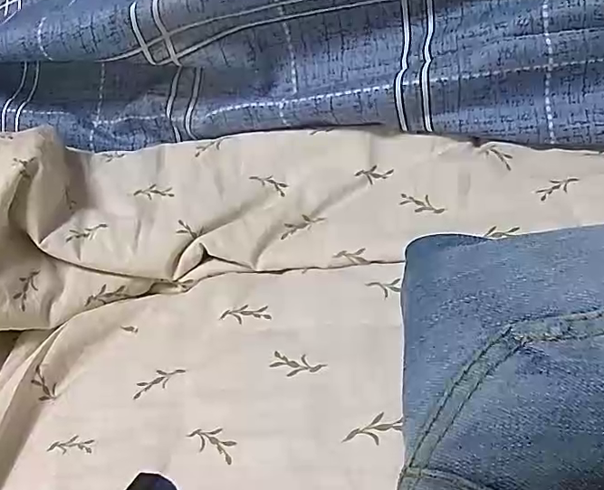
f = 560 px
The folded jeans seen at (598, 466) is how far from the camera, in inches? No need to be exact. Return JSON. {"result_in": 4}
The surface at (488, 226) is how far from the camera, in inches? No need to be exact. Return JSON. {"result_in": 10}
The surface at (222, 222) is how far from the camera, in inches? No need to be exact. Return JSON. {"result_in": 12}
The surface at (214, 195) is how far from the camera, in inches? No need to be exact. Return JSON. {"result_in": 13}
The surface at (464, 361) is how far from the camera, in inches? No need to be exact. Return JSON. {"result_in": 5}
